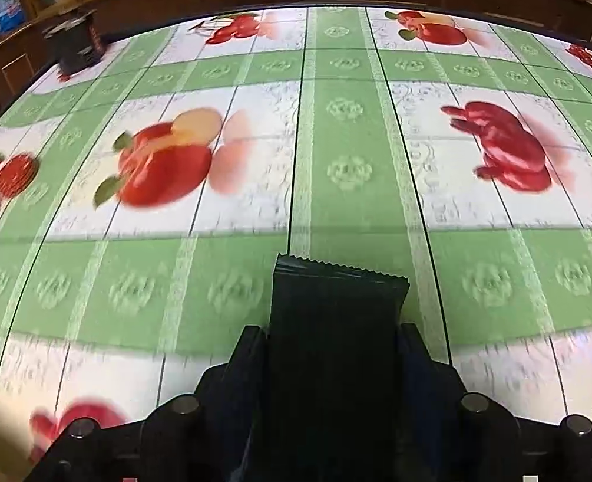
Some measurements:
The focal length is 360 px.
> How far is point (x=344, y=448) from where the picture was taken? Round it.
10 cm
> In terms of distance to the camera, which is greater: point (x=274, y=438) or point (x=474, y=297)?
point (x=474, y=297)
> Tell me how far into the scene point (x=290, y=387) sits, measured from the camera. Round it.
11 cm
